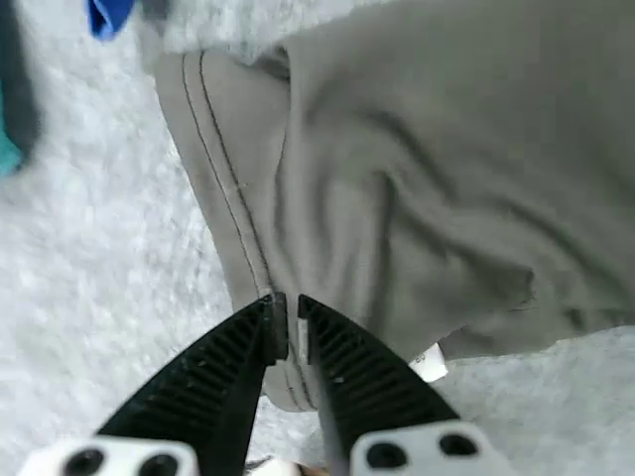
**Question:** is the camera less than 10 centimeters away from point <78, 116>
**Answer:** No

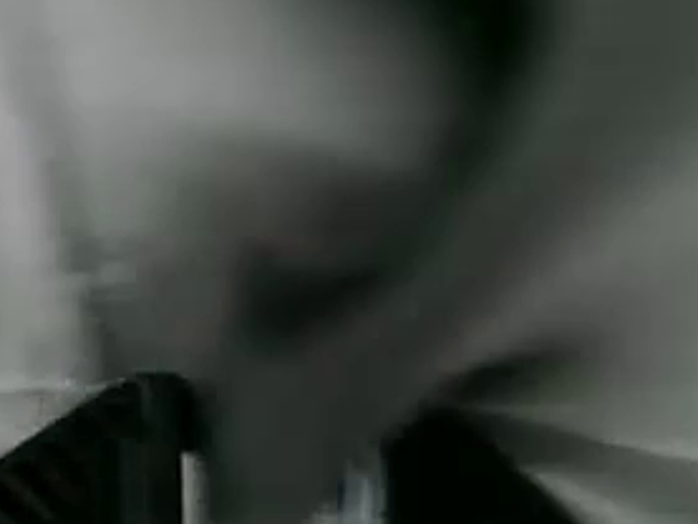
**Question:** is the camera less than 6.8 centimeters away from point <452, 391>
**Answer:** No

